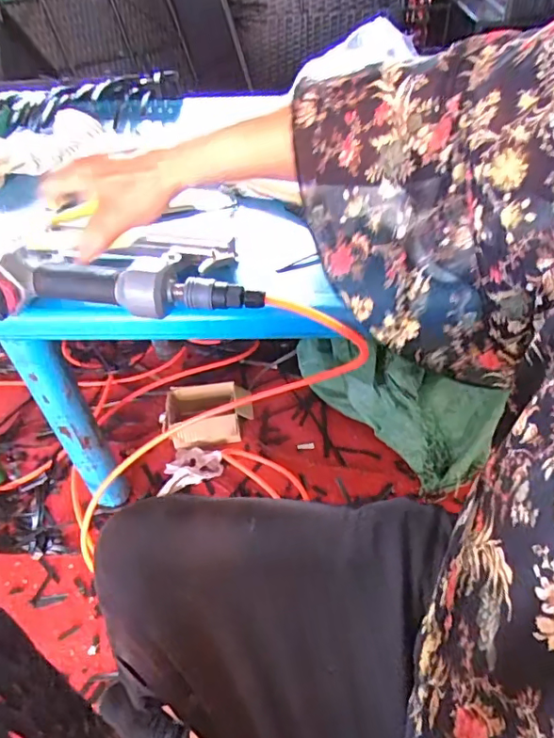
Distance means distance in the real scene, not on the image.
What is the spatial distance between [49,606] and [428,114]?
844 mm

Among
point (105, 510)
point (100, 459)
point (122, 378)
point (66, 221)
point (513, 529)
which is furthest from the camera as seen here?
point (122, 378)

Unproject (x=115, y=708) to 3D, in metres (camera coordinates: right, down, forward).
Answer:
(-0.205, 0.430, 0.670)

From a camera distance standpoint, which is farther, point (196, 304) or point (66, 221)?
point (196, 304)

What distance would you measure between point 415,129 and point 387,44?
23.64 inches

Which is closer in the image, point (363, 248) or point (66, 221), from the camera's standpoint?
point (363, 248)

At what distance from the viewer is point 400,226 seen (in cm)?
35.7

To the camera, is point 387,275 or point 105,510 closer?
point 387,275

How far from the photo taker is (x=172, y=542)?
15.11 inches

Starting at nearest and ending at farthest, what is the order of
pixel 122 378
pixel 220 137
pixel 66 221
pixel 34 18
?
1. pixel 220 137
2. pixel 66 221
3. pixel 122 378
4. pixel 34 18

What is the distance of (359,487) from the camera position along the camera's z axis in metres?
0.953

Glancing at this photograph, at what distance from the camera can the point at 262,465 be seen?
38.93 inches

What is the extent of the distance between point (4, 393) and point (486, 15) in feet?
5.069

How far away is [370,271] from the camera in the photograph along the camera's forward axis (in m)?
0.372

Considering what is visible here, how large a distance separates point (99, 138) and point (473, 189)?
72.8 cm

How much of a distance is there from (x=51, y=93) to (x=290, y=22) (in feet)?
4.371

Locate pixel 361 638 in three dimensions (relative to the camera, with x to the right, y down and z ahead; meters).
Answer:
(0.057, 0.183, 0.359)

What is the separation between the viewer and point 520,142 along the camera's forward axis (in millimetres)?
280

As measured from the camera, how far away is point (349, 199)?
359 mm

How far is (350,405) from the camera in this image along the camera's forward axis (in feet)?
3.350

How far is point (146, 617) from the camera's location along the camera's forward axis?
0.359 m

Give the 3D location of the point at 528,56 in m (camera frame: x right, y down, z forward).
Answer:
(0.130, -0.162, 0.274)

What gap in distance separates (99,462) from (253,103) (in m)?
0.695
